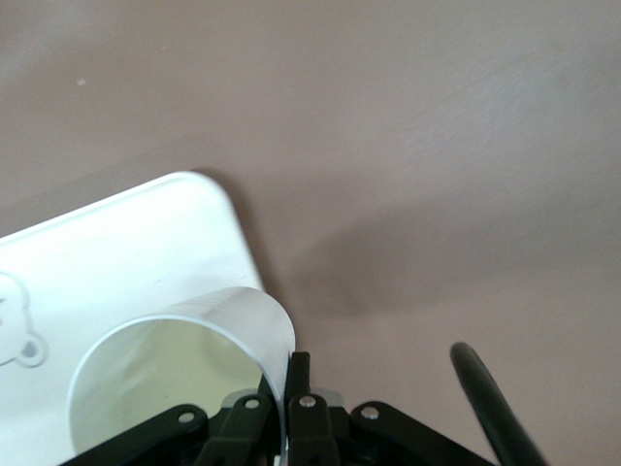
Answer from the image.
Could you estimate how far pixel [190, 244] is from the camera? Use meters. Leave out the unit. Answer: 0.268
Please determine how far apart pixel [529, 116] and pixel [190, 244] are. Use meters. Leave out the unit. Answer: 0.241
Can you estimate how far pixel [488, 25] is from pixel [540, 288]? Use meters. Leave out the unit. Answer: 0.174
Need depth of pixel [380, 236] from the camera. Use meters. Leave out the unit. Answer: 0.257
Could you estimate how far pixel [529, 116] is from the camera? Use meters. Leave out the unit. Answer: 0.236
